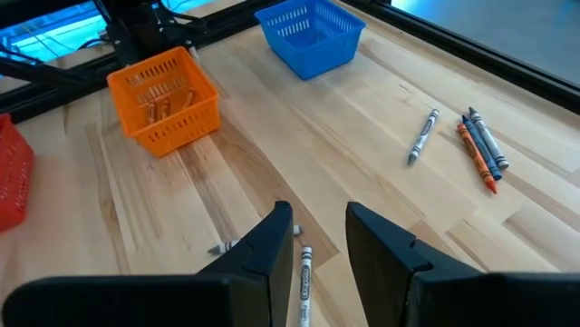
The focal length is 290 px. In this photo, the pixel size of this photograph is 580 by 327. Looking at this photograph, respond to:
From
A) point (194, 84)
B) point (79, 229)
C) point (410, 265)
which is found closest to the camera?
point (410, 265)

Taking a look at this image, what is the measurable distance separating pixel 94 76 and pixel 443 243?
553 mm

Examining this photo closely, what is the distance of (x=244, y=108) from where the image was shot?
413 millimetres

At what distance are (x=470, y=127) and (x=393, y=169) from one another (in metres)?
0.106

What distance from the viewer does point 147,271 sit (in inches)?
10.94

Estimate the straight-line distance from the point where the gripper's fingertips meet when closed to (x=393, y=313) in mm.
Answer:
47

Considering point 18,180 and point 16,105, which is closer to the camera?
point 18,180

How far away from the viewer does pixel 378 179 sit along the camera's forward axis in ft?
1.024

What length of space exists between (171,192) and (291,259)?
283 mm

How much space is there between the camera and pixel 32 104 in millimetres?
452

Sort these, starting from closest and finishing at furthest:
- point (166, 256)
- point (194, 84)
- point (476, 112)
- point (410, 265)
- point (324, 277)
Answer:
point (410, 265) → point (324, 277) → point (166, 256) → point (476, 112) → point (194, 84)

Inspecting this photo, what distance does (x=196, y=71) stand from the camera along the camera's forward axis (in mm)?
399

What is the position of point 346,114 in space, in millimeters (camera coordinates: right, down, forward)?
(66, -64, 380)

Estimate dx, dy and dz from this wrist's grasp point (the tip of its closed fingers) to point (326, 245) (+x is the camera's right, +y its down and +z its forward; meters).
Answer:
(0.018, 0.058, 0.164)

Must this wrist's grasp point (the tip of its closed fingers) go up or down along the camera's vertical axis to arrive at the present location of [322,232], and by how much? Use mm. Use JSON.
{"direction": "down", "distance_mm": 47}

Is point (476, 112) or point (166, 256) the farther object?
point (476, 112)

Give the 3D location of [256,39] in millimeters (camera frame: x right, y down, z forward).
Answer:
(-70, -226, 531)

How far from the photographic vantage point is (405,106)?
0.376 metres

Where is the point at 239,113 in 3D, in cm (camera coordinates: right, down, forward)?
(-7.8, -7.1, 40.7)

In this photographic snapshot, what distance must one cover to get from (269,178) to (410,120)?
186 mm

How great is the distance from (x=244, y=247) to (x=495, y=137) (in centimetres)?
35.5

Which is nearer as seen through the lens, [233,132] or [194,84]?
[233,132]

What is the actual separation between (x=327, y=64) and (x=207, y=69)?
0.203 metres

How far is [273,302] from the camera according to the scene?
2.40 inches

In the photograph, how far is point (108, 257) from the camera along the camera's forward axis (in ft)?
0.958

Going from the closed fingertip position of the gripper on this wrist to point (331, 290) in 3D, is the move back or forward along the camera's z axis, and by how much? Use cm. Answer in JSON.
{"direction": "forward", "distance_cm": 13.8}

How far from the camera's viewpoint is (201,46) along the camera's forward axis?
53.7cm
